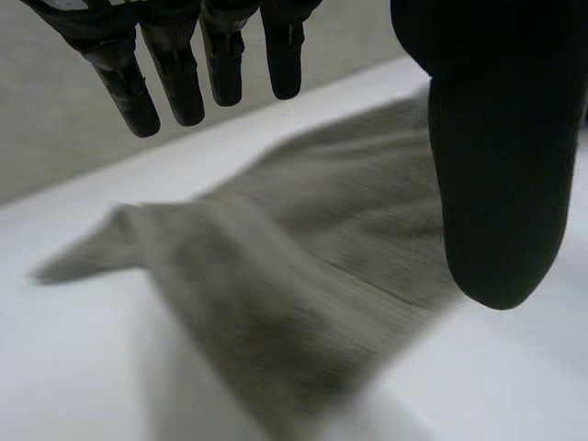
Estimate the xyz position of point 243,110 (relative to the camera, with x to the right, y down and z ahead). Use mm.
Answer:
(-115, -250, 799)

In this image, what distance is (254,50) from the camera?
767mm

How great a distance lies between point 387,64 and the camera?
0.94 metres

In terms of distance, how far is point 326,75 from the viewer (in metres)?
0.88

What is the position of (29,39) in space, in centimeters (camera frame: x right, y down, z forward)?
(-42.9, -29.7, 57.9)

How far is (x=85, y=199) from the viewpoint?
1.804 feet

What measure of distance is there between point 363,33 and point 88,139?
0.67 meters

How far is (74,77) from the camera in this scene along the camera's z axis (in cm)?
62.5

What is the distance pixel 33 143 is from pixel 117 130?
13.7 cm

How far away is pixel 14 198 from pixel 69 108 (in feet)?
0.62

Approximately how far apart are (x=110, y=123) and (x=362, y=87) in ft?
1.71

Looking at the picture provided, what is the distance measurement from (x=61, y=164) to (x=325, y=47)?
2.035 feet

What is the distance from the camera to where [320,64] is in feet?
2.81

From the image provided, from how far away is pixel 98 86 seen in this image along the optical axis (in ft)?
2.12

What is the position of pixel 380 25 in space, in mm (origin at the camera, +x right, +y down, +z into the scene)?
(217, -502, 905)

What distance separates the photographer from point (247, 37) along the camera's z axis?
75.1 cm

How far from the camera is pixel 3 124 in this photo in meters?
0.60

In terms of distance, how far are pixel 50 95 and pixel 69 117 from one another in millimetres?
43
